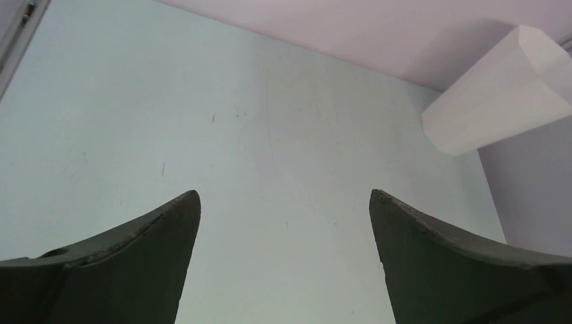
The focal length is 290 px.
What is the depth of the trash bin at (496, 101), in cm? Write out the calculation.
True size ≈ 18.6 cm
Edges: (471, 67), (528, 129)
Size in pixels = √((528 − 471)² + (129 − 67)²) = 84 px
Distance from the camera = focal length × true size / size in pixels = 290 × 18.6 / 84 = 64.2 cm
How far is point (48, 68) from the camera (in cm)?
48.2
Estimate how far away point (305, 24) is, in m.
0.685
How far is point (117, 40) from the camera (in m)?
0.552
